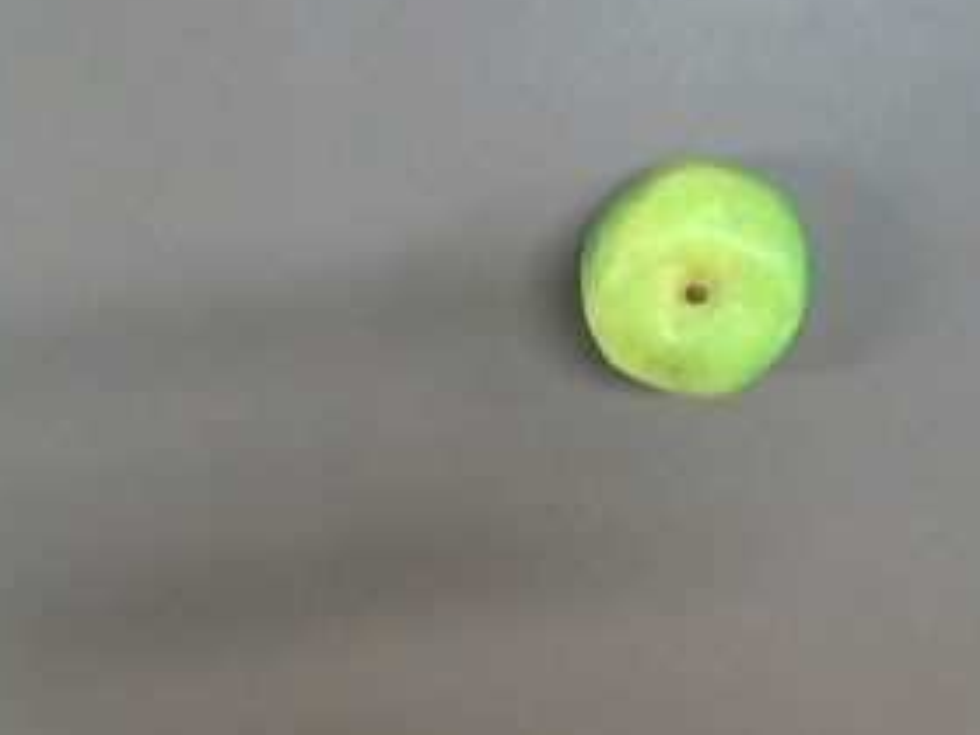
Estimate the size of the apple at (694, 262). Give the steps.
True size: about 7.6 cm
Endpoints: (694, 159), (694, 393)
Size in pixels = 393 - 159 = 234 px
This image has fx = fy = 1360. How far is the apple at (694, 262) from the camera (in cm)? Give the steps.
Depth = focal length * true size / size in pixels = 1360 * 7.6 / 234 = 44.2 cm
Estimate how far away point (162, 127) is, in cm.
49.4
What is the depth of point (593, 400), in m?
0.514
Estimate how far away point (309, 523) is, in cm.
53.1
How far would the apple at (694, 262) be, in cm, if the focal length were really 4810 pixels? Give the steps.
Depth = focal length * true size / size in pixels = 4810 * 7.6 / 234 = 156.2 cm
